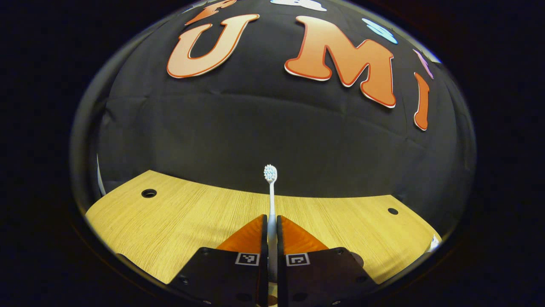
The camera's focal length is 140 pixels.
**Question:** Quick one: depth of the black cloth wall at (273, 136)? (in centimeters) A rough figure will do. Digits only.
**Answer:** 38

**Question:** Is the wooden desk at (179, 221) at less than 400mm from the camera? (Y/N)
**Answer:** Y

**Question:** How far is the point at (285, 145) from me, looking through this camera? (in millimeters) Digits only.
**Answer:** 387

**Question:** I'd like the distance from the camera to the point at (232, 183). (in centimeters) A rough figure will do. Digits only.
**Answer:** 44

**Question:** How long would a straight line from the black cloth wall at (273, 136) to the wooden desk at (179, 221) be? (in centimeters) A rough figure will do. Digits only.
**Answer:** 37

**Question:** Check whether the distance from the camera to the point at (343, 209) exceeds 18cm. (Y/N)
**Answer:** Y

